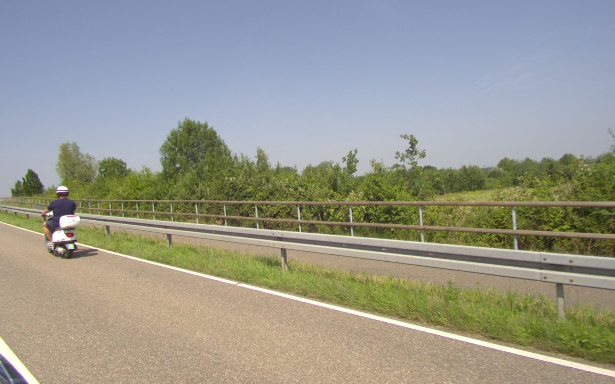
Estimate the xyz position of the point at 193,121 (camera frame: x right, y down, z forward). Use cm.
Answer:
(-681, -409, 2131)

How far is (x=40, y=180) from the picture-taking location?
2405 inches

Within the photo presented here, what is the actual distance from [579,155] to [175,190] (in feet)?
54.9

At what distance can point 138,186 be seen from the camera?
21.8 metres

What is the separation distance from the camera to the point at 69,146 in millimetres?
45668

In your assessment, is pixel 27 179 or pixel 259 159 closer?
pixel 259 159

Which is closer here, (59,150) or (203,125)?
(203,125)

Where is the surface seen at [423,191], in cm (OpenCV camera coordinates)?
(364, -1, 1164)

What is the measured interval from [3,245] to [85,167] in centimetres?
4287

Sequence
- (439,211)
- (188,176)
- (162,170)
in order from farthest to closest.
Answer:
(162,170) > (188,176) > (439,211)

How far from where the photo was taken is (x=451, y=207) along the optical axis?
32.7ft

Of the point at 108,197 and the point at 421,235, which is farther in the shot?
the point at 108,197

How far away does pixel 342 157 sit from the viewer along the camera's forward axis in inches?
485

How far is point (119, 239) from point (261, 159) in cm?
688

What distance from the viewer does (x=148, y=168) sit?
72.8 ft

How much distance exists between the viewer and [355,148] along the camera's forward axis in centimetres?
1229

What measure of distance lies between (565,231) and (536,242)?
1379mm

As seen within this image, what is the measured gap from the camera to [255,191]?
13935mm

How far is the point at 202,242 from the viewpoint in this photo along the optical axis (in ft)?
38.4

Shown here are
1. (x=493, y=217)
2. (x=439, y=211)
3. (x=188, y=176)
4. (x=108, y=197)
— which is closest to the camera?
(x=493, y=217)

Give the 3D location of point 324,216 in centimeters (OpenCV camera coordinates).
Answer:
(57, 77, 1199)

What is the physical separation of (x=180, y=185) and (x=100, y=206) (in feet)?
30.5

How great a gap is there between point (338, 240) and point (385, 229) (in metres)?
1.40
